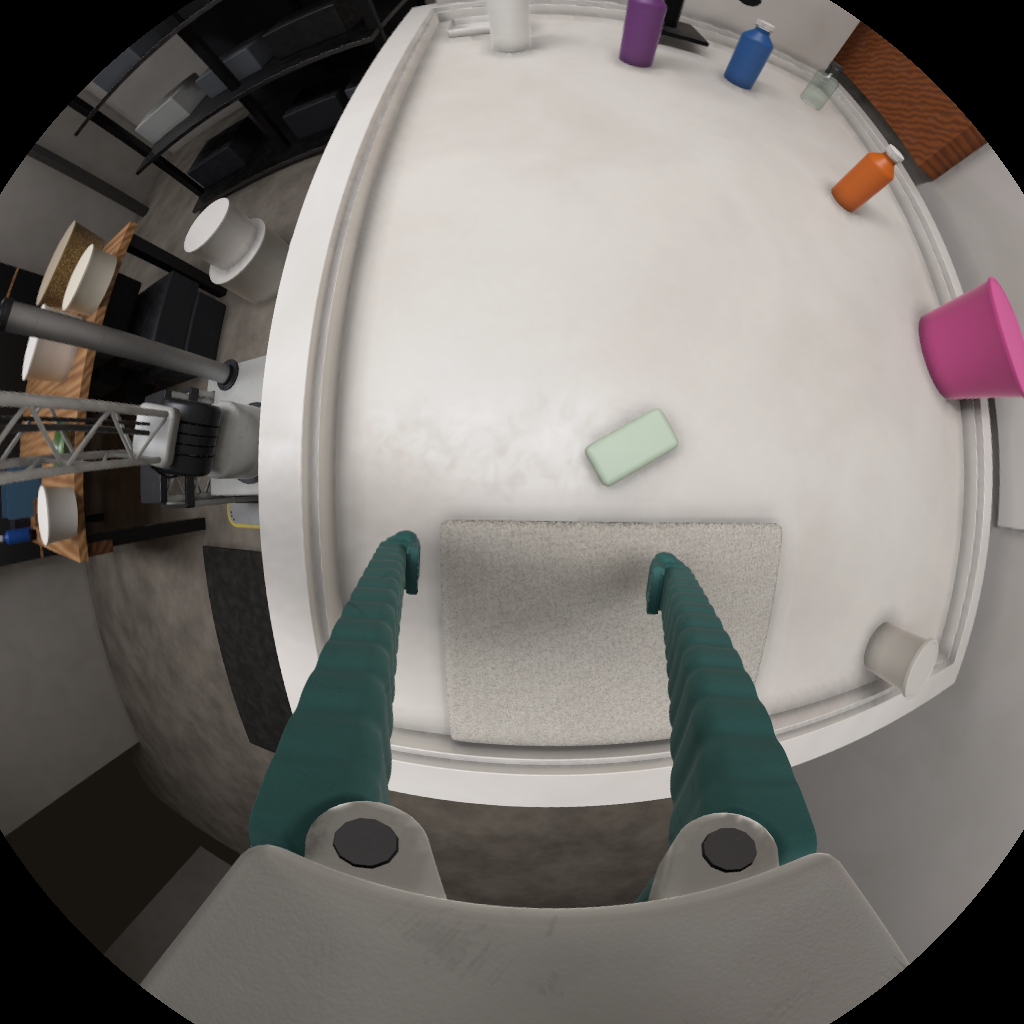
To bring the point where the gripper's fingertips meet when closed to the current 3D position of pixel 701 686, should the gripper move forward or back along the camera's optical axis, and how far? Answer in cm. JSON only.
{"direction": "back", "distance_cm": 20.8}

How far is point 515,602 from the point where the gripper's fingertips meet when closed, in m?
0.103

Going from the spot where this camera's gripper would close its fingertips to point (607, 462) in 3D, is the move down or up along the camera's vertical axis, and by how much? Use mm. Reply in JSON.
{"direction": "up", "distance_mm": 100}

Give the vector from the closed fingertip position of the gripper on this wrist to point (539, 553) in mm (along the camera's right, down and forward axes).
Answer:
(10, -5, 83)

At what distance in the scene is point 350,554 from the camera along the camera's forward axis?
16.48 inches

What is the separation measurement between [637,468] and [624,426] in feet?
0.153

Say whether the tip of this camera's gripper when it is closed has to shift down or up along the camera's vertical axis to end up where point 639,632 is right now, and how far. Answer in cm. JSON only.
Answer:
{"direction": "down", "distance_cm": 8.9}

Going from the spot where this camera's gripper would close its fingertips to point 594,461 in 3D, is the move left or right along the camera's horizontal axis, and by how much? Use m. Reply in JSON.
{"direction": "right", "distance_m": 0.067}

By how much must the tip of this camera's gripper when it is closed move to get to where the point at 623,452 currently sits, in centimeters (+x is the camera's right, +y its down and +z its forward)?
(9.8, -11.1, 6.6)

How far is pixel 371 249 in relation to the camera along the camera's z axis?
383 mm

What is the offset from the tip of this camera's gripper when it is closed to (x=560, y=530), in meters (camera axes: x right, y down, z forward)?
(0.032, -0.029, 0.080)

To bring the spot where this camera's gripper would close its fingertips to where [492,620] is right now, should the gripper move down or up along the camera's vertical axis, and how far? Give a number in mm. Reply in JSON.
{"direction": "down", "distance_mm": 72}

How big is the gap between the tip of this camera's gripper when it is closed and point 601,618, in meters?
0.136

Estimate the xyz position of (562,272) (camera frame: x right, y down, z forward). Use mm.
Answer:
(61, -291, 373)

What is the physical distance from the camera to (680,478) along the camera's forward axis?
0.386 meters

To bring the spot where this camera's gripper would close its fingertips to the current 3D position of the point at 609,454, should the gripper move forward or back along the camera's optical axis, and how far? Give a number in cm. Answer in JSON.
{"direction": "forward", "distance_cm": 6.7}

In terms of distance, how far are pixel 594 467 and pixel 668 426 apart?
3.72 inches

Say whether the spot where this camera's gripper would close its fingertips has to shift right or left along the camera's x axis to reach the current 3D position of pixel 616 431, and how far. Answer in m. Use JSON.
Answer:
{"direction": "right", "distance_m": 0.091}

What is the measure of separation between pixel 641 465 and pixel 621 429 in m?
0.044

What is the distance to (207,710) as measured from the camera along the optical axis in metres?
1.477
